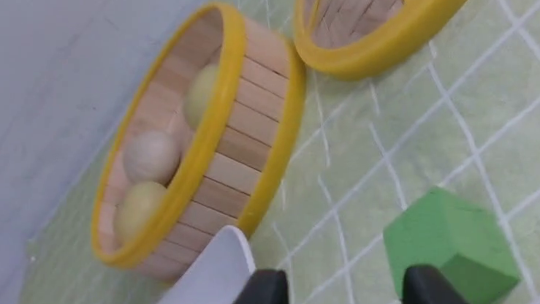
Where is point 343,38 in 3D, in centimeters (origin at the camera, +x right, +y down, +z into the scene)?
(4.7, -7.2, 41.9)

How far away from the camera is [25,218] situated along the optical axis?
3.569ft

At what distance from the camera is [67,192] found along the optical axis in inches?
41.54

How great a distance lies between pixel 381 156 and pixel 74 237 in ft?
2.127

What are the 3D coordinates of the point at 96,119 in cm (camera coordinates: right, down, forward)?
(-24.8, -4.7, 97.0)

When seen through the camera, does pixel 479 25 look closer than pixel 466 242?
No

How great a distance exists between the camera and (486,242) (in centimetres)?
25.4

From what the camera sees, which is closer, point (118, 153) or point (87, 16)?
point (118, 153)

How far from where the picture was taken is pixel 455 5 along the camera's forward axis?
35.7 cm

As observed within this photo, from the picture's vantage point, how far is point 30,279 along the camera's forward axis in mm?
1043

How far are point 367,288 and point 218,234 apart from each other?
0.453ft

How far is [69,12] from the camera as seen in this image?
856mm

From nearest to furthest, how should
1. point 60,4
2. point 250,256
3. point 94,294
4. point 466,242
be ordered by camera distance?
point 466,242 → point 250,256 → point 94,294 → point 60,4

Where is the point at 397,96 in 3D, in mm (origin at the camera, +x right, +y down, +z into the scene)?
(72, -31, 368)

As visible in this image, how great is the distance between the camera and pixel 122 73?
0.919 meters

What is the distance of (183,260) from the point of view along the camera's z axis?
47.1 centimetres

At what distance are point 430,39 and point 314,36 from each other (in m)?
0.106

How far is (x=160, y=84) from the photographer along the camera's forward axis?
2.038ft

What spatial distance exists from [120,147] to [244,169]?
8.07 inches

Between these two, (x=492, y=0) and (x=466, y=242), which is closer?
(x=466, y=242)

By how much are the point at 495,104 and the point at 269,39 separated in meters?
0.232

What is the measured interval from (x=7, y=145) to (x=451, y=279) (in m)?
0.868

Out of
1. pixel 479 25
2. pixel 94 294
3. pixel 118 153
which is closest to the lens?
pixel 479 25
